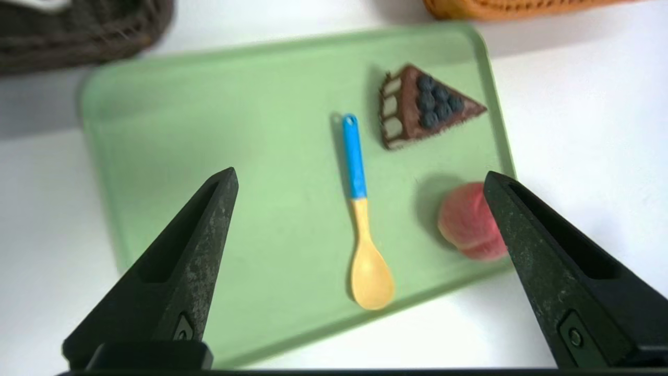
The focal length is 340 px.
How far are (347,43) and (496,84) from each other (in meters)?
0.169

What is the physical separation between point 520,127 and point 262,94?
0.284m

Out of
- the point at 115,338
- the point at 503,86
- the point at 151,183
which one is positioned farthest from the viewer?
the point at 503,86

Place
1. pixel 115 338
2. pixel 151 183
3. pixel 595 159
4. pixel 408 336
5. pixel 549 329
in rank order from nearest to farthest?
pixel 115 338 < pixel 549 329 < pixel 151 183 < pixel 408 336 < pixel 595 159

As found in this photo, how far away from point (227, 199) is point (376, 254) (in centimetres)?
22.9

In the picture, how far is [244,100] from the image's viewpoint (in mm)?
300

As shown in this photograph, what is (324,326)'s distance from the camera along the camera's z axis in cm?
30.9

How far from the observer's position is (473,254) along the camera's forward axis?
304mm

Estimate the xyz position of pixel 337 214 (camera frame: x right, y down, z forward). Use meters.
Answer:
(0.004, 0.023, 0.317)

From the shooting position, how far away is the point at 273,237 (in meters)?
0.301

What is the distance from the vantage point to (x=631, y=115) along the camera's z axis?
0.418 meters

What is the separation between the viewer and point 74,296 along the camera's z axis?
263 millimetres

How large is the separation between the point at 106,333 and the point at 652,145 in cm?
58.3

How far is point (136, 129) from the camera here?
0.277 m

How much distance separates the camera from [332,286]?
0.313m

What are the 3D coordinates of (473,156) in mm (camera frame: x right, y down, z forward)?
(148, -36, 357)

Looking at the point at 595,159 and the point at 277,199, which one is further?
the point at 595,159

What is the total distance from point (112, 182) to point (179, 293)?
0.813 feet

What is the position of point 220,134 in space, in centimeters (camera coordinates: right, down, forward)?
(-9.9, -4.8, 29.4)

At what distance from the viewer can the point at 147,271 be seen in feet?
0.251

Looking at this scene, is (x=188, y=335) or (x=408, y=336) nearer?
(x=188, y=335)

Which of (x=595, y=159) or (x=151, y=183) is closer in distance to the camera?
(x=151, y=183)

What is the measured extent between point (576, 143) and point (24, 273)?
1.827ft
